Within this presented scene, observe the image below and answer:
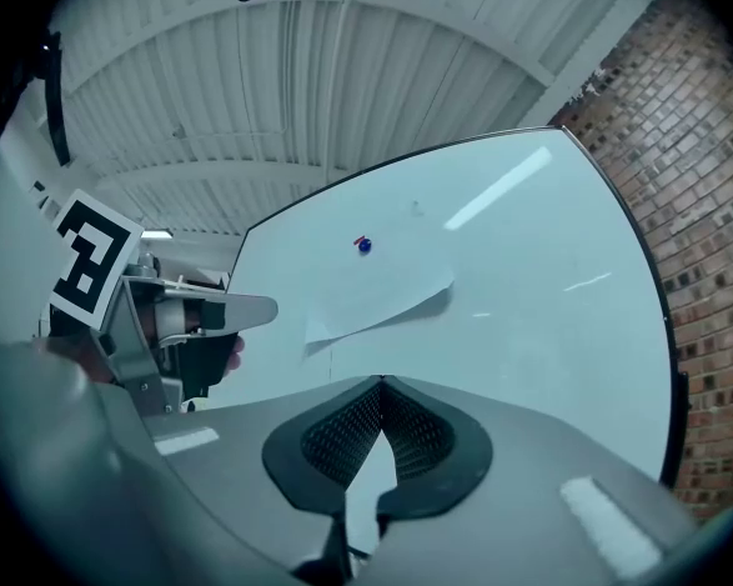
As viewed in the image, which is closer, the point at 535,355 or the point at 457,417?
the point at 457,417

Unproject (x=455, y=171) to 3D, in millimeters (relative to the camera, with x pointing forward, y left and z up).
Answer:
(319, -179, 249)

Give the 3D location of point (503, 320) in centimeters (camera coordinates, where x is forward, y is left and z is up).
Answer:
(21.3, -18.2, -3.8)

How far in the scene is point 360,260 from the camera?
36.7 cm

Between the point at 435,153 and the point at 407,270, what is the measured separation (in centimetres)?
30.8

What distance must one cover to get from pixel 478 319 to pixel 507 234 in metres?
0.144

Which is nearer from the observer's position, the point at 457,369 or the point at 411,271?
the point at 457,369

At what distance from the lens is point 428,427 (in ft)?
0.222

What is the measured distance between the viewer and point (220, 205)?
2036 millimetres

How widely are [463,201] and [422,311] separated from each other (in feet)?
0.702

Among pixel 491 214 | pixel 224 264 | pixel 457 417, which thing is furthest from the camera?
pixel 224 264

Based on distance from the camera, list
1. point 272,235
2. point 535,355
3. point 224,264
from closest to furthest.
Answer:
point 535,355, point 272,235, point 224,264

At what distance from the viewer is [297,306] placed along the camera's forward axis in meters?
0.415

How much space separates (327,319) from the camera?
0.361 m

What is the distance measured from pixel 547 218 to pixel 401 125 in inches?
61.16

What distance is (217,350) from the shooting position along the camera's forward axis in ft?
0.412

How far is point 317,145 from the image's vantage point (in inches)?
54.38

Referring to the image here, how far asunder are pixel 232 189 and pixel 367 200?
228.7cm

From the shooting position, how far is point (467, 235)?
0.894 ft

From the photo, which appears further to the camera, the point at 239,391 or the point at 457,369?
the point at 239,391

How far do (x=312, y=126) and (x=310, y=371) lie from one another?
69.48 inches

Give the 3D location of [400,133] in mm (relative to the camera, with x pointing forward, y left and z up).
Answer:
(1239, -256, 1313)

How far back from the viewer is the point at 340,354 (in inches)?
12.74
